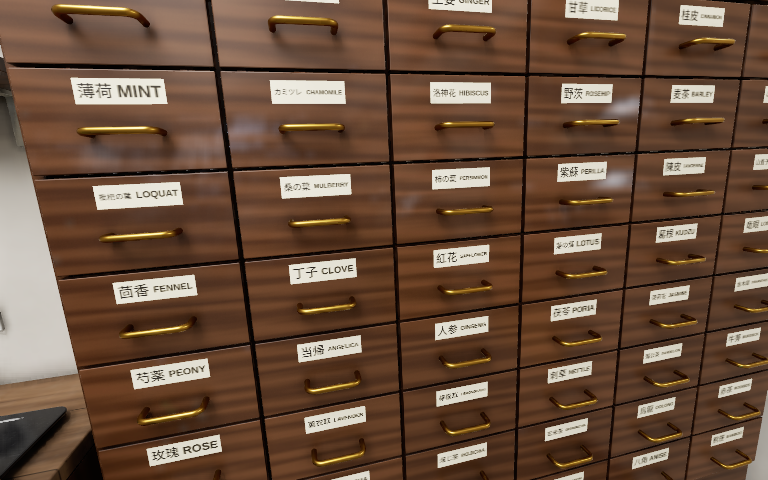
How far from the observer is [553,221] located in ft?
1.993

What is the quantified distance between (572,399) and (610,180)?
43.1 cm

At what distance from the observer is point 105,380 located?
1.582 feet

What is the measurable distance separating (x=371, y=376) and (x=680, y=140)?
705 mm

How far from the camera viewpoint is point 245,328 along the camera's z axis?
51.5 cm

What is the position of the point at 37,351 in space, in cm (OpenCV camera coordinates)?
(-73.5, 23.6, 73.5)

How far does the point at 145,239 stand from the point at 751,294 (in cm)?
115.6

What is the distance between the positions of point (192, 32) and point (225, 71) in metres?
0.056

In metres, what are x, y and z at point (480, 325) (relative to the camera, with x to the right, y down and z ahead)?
(0.170, 0.150, 0.609)

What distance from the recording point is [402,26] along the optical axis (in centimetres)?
49.2

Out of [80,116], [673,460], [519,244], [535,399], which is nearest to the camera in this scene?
[80,116]

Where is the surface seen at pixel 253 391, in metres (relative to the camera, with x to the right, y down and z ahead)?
(-0.201, 0.234, 0.535)

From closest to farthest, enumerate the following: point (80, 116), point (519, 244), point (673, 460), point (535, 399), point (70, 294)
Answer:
point (80, 116) < point (70, 294) < point (519, 244) < point (535, 399) < point (673, 460)

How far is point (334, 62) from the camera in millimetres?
479

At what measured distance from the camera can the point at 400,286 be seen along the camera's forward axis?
1.842 ft

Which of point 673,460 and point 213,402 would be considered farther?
point 673,460

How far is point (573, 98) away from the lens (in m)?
0.574

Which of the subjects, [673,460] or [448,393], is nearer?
[448,393]

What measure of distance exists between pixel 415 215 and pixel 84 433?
65.1 cm

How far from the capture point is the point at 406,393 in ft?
1.965

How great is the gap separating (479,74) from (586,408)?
67.5 centimetres

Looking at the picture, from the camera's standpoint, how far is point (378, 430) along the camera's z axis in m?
0.599

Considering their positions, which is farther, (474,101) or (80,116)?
(474,101)
